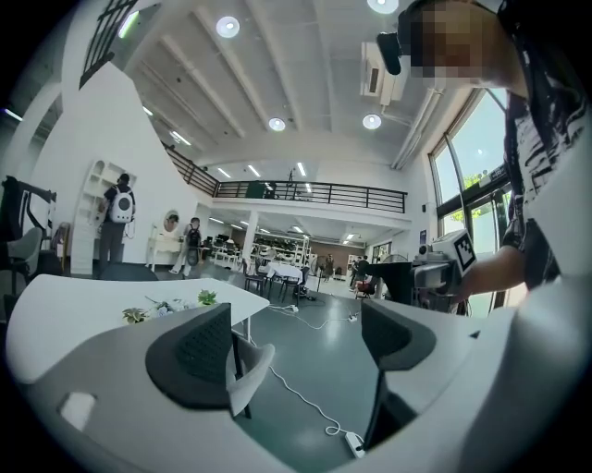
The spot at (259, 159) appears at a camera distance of 18.9 ft.
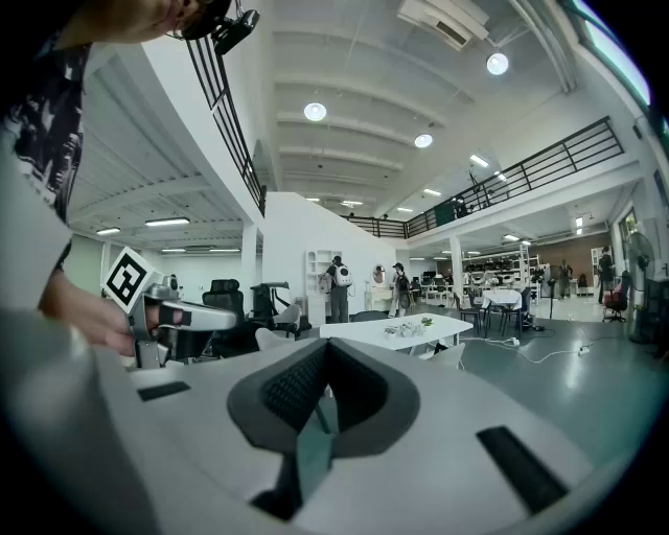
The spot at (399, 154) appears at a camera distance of 18.9 ft.
